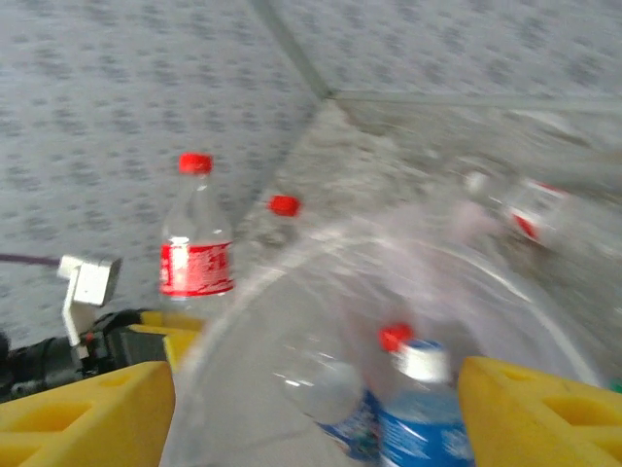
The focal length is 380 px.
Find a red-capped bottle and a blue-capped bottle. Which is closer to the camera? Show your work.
Red-capped bottle: pixel (197, 233), depth ≈ 34.3 cm
Blue-capped bottle: pixel (422, 427), depth ≈ 24.7 cm
Depths: 24.7 < 34.3
Answer: blue-capped bottle
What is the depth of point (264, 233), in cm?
76.4
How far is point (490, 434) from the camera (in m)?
0.08
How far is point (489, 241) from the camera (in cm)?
49.9
